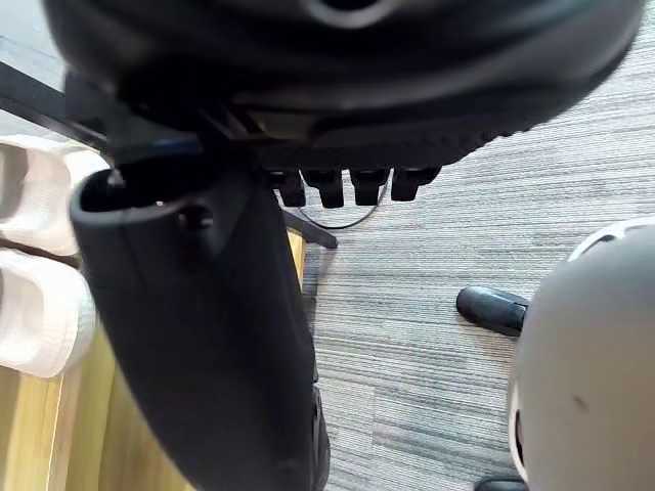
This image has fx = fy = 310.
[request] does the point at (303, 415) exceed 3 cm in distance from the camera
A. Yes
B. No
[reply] A.
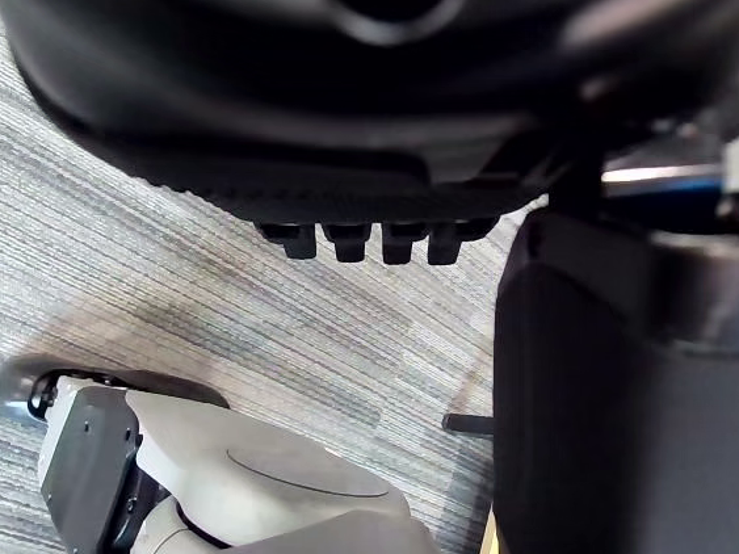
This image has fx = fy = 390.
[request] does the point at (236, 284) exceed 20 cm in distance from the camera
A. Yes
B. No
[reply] A.
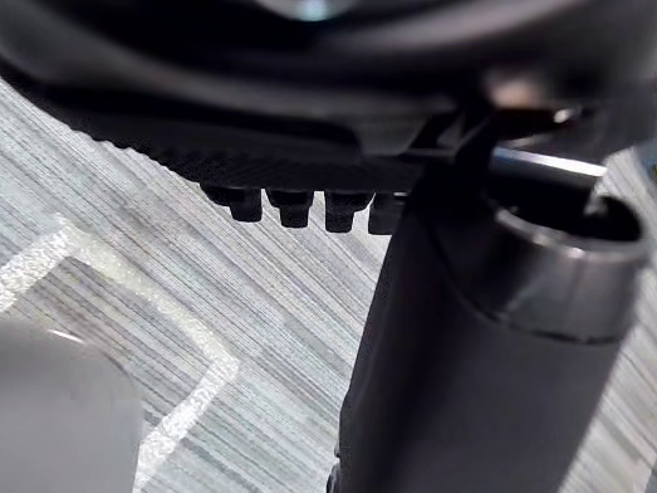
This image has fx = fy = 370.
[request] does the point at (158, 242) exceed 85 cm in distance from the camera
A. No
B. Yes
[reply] A.
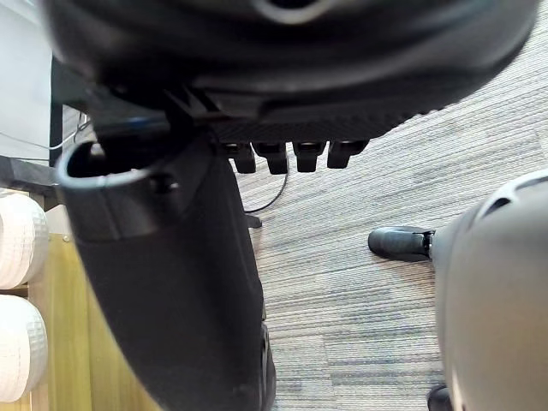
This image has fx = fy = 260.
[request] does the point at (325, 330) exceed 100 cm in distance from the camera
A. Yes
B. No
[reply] B.
